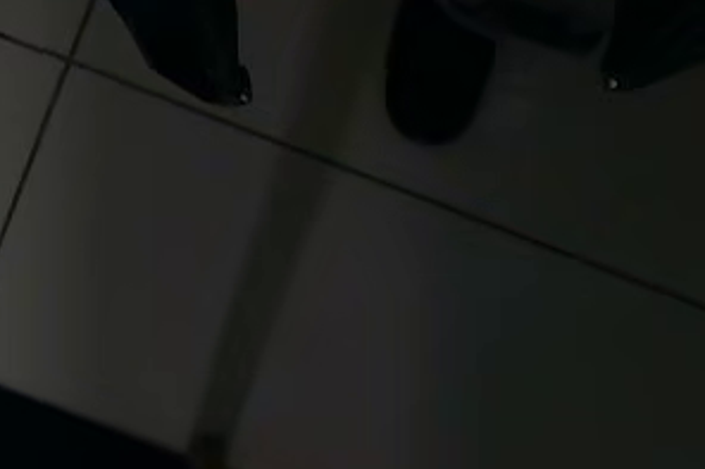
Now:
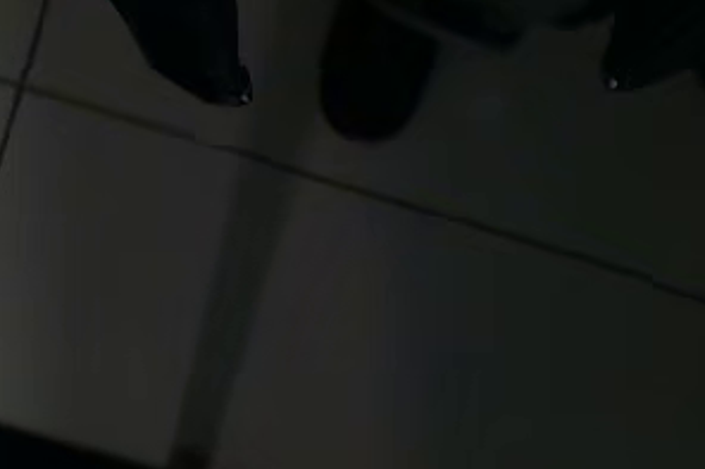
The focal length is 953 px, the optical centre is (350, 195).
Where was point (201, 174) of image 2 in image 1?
[240, 161]
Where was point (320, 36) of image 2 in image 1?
[367, 32]
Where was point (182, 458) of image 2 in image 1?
[202, 442]
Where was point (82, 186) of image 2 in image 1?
[121, 165]
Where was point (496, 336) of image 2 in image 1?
[523, 342]
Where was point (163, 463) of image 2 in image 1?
[182, 445]
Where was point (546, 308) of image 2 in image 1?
[574, 317]
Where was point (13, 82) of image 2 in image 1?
[60, 55]
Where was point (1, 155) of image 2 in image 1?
[44, 129]
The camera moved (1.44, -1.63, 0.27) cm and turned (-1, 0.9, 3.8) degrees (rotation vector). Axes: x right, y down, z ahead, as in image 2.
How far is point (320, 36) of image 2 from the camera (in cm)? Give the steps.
In image 1: (367, 32)
Lens distortion: small
Without the rotation = (367, 32) rotated by (1, -0.9, -3.8) degrees = (341, 15)
Parallax in x = 341 - 320 = 21 px
Pixels from centre = 341 - 350 = -9 px
Depth = (focal length * move right - pixels from centre * move ahead) / parallax = (953 * 1.44 - (-9) * 0.27) / 21 = (1372.32 - (-2.43)) / 21 = 1374.75 / 21 = 65.5 cm
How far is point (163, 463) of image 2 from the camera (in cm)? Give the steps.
In image 1: (182, 445)
Lens distortion: small
Without the rotation = (182, 445) rotated by (1, -0.9, -3.8) degrees = (184, 439)
Parallax in y = 439 - 463 = -24 px
Pixels from centre = 439 - 195 = 244 px
Depth = (focal length * move down - pixels from centre * move ahead) / parallax = (953 * (-1.63) - 244 * 0.27) / (-24) = (-1553.39 - 65.88) / (-24) = -1619.27 / (-24) = 67.5 cm
